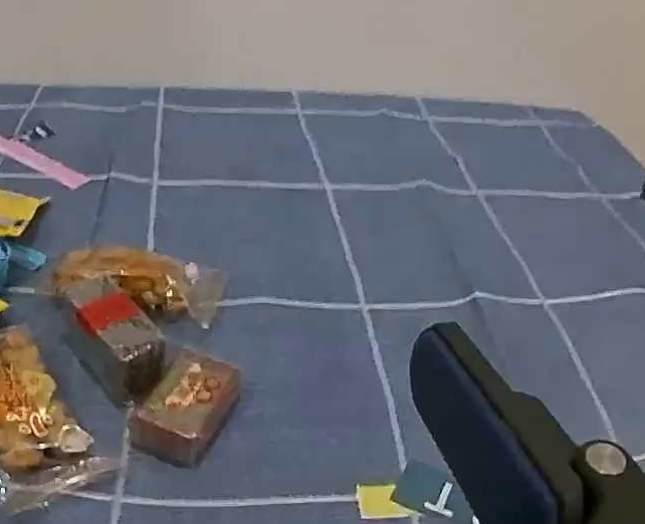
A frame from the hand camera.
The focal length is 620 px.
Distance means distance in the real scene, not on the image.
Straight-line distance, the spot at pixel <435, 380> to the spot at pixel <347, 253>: 29.8 cm.
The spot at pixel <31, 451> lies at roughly 23.5 cm from the camera.
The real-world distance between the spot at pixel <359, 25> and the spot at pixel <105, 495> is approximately 47.1 cm.
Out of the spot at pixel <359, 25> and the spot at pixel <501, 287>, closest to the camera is the spot at pixel <501, 287>.
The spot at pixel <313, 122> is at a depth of 53.6 cm.
